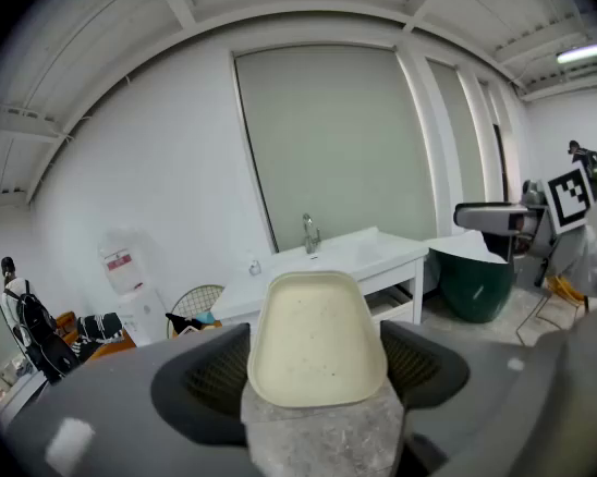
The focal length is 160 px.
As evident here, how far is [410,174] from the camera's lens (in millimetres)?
1180

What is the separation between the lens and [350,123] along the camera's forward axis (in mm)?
1089

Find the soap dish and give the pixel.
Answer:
(316, 338)

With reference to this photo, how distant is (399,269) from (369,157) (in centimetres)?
93.0

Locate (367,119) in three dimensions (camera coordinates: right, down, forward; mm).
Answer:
(533, -963, 1087)

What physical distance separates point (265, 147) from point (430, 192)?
146.4cm

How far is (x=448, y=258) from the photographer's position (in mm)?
939

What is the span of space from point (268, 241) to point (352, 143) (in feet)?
3.141

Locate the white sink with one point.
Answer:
(325, 265)

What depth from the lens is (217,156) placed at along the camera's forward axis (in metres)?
0.940

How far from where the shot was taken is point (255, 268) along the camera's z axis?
90.4 centimetres

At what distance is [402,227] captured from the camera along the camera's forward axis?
125.1 centimetres

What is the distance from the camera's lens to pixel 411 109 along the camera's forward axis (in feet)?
3.538

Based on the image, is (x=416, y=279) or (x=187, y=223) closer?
(x=416, y=279)

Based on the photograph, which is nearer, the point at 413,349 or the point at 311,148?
the point at 413,349

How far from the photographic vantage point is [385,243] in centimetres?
84.2

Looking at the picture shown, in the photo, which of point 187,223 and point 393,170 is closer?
point 187,223

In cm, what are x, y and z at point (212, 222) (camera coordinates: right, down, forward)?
(-55.7, -10.5, 101.4)

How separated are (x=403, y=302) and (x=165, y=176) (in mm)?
1692
